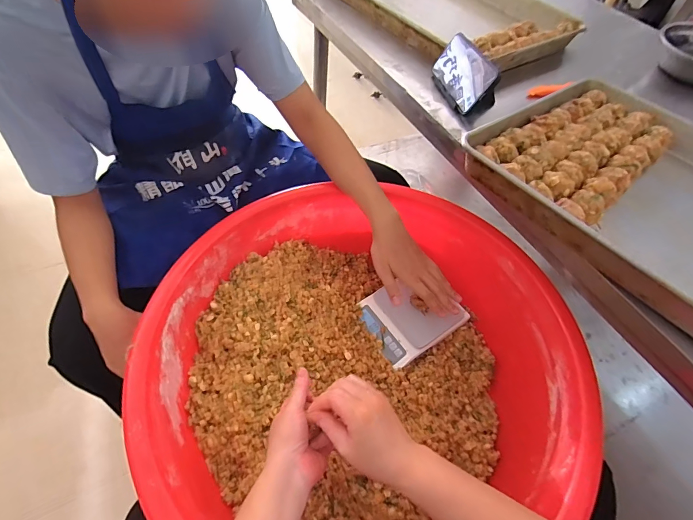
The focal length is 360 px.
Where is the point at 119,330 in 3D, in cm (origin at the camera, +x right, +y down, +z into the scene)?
(-35.9, 11.1, 56.5)

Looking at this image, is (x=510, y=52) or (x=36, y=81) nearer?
(x=36, y=81)

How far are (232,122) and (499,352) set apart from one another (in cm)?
75.4

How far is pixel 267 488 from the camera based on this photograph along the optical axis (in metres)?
0.372

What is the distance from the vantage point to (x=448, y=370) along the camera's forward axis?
25.57 inches

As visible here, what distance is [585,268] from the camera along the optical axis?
45.1 centimetres

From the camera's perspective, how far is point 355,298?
701 mm

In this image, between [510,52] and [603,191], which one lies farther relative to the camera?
[510,52]

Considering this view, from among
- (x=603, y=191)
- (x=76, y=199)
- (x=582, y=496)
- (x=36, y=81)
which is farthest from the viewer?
(x=76, y=199)

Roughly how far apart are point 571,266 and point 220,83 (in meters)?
0.687

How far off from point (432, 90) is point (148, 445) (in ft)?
2.311

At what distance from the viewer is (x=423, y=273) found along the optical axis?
620 millimetres

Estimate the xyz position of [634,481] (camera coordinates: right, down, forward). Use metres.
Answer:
(0.684, 0.528, 0.851)

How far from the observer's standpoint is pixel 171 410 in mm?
481

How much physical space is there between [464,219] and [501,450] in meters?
0.389

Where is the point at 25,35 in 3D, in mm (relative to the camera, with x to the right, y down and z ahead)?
(-435, -304, 484)

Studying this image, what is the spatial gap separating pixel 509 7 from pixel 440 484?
1.025 meters

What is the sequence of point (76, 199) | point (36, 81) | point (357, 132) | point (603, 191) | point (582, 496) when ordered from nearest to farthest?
point (582, 496)
point (603, 191)
point (36, 81)
point (76, 199)
point (357, 132)

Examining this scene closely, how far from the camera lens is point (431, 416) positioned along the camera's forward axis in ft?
1.905

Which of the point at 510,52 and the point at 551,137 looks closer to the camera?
the point at 551,137

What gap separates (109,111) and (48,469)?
0.918 metres

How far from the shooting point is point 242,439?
49.8 cm

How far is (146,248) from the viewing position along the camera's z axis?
684 mm
